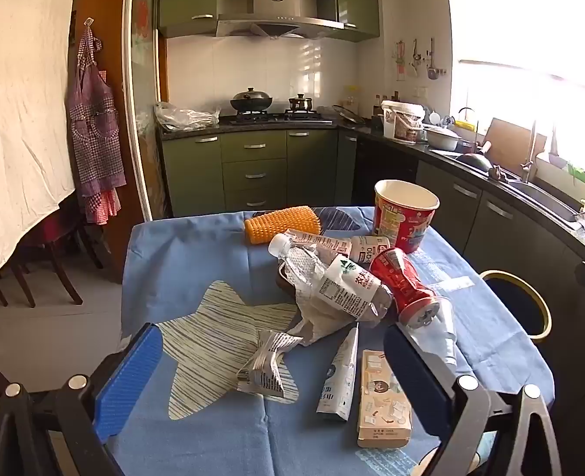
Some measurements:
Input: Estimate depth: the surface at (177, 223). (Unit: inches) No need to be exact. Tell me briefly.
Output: Depth: 21 inches.
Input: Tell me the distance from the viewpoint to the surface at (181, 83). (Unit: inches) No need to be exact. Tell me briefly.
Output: 72 inches or so.
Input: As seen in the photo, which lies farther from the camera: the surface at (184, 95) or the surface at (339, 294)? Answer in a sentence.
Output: That would be the surface at (184, 95).
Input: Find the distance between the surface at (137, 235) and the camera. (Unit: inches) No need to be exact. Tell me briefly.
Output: Depth: 20 inches.
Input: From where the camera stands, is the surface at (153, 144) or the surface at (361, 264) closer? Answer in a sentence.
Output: It's the surface at (361, 264).
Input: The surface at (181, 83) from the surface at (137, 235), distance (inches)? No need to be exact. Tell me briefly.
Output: About 77 inches, straight-line.
